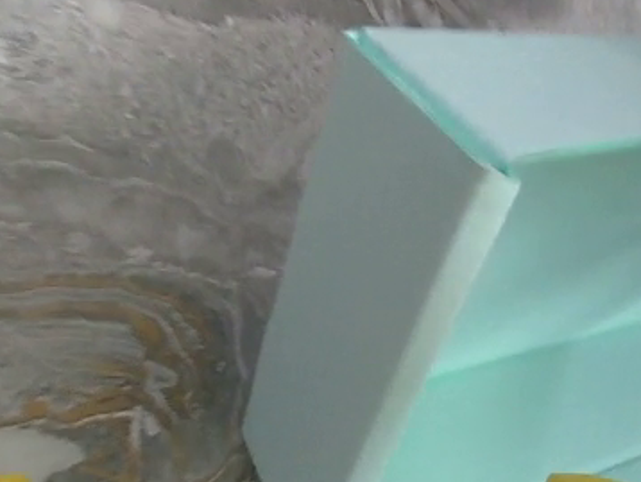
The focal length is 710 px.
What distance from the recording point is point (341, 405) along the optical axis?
12.5 cm

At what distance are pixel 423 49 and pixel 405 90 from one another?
0.013 meters

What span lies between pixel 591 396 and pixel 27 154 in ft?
0.556

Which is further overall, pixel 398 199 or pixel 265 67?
pixel 265 67

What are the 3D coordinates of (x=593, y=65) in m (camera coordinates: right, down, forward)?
(0.047, -0.030, 0.124)

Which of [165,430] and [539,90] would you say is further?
[165,430]

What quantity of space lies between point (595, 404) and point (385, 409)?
0.116 m

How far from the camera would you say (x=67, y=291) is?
6.42 inches

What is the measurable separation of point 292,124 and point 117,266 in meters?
0.075

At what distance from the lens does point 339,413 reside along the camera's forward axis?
0.414 ft

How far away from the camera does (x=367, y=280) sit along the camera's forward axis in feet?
0.370

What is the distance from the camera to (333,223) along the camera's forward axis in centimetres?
12.1

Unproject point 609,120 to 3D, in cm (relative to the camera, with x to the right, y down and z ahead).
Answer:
(4.2, -1.7, 10.5)

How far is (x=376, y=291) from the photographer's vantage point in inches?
4.38

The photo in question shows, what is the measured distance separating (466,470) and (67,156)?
5.07 inches

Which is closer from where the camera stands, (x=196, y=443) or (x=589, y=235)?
(x=196, y=443)

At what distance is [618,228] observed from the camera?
0.188 m

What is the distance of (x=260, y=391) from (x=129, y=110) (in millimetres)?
87

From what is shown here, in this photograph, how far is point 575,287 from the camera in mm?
200

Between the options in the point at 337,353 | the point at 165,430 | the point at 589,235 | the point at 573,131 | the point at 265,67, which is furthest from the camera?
the point at 265,67

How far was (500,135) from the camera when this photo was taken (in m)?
0.094

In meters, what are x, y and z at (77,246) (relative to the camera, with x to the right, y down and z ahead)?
(-0.060, 0.001, 0.169)

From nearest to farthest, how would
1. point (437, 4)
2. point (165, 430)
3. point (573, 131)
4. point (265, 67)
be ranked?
point (573, 131) < point (165, 430) < point (265, 67) < point (437, 4)
